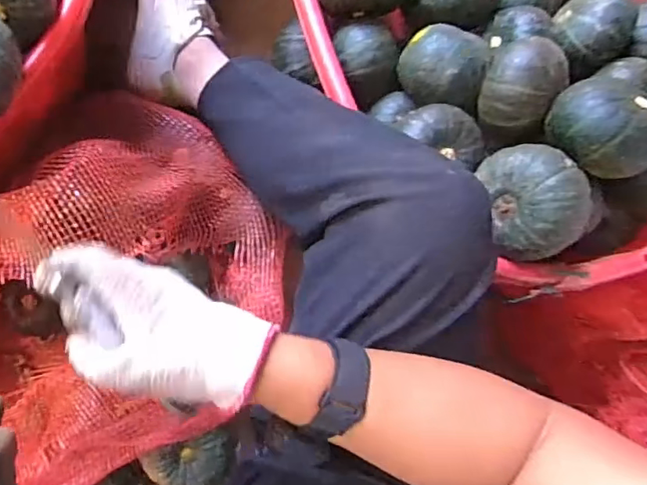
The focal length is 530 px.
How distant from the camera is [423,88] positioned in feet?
1.857

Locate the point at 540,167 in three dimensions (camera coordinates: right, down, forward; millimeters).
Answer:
(176, -63, 508)

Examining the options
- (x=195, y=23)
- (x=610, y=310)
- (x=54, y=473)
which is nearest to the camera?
(x=54, y=473)

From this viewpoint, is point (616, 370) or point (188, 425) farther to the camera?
point (616, 370)

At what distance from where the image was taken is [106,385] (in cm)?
30.9

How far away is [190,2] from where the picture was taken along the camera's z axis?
600 mm

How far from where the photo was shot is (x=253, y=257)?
58.5 centimetres

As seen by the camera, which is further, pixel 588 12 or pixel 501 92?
pixel 588 12

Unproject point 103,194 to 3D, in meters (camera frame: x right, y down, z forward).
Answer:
(-0.190, -0.041, 0.424)

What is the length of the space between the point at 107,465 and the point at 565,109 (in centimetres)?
56.7

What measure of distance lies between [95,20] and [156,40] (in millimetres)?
77

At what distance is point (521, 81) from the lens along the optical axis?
1.763ft

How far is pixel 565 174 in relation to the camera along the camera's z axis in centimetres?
50.2

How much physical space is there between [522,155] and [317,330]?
24.7 centimetres

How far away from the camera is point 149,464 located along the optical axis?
22.69 inches

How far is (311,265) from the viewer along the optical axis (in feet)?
1.467

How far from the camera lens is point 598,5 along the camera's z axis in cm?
60.2

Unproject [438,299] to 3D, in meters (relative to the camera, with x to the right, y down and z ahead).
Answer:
(0.075, 0.041, 0.399)

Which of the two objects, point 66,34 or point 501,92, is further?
point 501,92

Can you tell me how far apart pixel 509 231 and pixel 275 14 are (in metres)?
0.391

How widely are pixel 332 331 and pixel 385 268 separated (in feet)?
0.200

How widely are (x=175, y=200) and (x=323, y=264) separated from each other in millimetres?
164

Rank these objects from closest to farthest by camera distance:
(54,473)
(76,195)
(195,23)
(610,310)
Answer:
(76,195) < (54,473) < (195,23) < (610,310)
